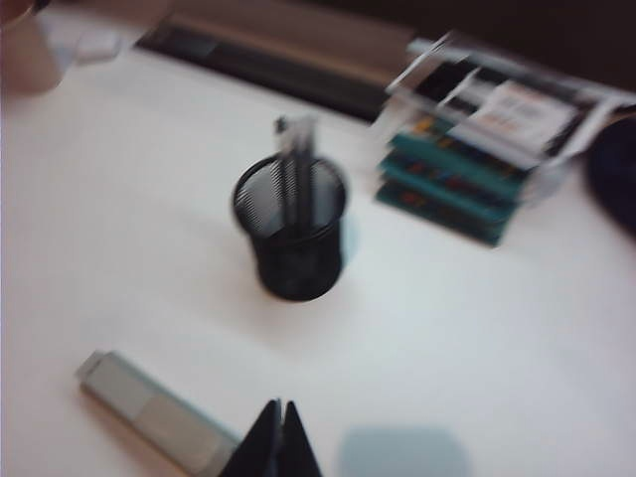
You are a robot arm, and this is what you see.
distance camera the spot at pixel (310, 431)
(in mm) ~348 millimeters
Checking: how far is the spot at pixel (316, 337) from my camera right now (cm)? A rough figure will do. ~39 centimeters
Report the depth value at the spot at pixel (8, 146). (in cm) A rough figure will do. ~54 centimeters
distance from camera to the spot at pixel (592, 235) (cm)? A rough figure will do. ~42 centimeters
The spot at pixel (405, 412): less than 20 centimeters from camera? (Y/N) N
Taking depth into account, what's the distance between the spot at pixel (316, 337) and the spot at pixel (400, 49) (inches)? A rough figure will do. ~14 inches
